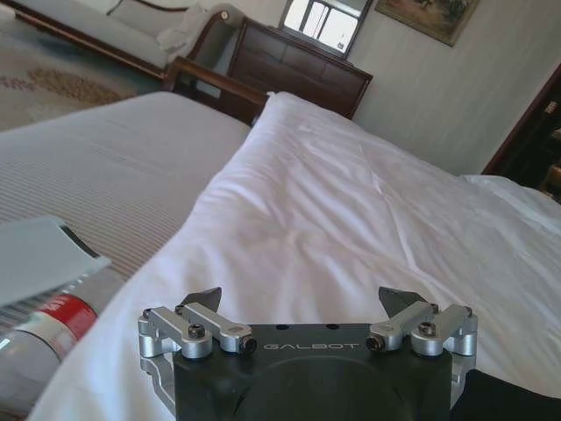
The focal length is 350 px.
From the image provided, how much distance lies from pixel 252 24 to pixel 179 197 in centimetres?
253.1

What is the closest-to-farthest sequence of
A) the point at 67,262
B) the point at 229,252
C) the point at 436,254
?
the point at 229,252
the point at 67,262
the point at 436,254

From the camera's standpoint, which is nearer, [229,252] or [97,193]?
[229,252]

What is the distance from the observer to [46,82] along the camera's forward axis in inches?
88.35

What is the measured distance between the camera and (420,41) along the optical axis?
3165 millimetres

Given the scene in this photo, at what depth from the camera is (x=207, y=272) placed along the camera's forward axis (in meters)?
0.32

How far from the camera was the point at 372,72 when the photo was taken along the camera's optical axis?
3303 millimetres

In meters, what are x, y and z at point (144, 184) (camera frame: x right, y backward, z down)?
(-0.295, -0.737, -0.065)

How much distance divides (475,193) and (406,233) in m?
0.92

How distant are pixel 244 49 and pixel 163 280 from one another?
2941mm

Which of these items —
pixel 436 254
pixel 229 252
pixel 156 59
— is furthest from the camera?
pixel 156 59

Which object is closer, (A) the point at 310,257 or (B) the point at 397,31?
(A) the point at 310,257

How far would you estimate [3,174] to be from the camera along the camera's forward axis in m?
0.58

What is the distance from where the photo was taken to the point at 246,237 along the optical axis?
0.38 metres

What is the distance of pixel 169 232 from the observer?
63.1 centimetres

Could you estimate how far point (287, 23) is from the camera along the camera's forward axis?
3.15 metres

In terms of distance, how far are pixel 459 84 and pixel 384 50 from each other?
0.80 m

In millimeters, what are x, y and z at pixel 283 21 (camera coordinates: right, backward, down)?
(9, -3151, -1772)

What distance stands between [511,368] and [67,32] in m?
3.42

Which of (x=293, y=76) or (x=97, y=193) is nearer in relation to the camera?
(x=97, y=193)

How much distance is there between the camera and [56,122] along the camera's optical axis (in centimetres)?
83.3

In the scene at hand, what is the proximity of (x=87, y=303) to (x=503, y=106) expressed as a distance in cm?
395.9

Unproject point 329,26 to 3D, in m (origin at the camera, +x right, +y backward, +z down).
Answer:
(0.426, -3.146, -1.721)
